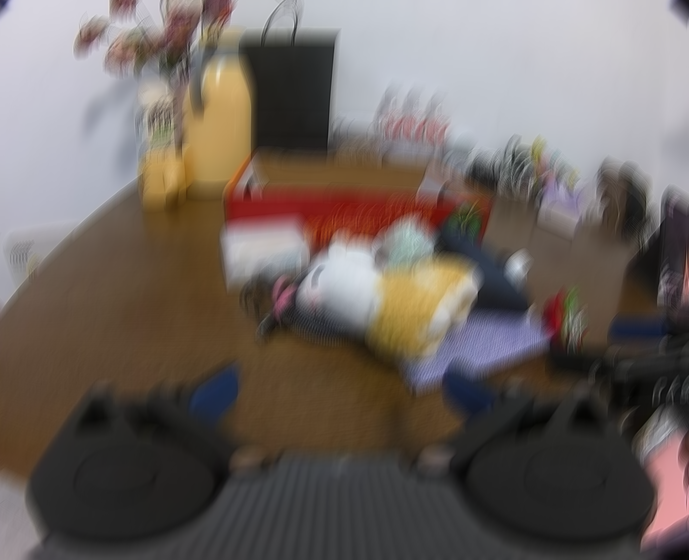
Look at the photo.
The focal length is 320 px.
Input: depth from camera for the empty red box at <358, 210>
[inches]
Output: 14.0 inches.
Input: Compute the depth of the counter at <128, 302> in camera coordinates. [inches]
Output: 10.5 inches.
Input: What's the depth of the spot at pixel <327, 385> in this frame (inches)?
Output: 8.5 inches.
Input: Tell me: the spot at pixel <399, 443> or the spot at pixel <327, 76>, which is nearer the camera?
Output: The spot at pixel <399, 443>.
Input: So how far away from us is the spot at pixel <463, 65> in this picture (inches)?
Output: 27.3 inches.
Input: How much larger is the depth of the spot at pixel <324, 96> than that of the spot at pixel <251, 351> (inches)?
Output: 14.9 inches.
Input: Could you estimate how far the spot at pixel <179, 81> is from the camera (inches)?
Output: 20.8 inches.
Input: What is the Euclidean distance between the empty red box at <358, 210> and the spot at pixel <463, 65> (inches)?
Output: 27.9 inches.
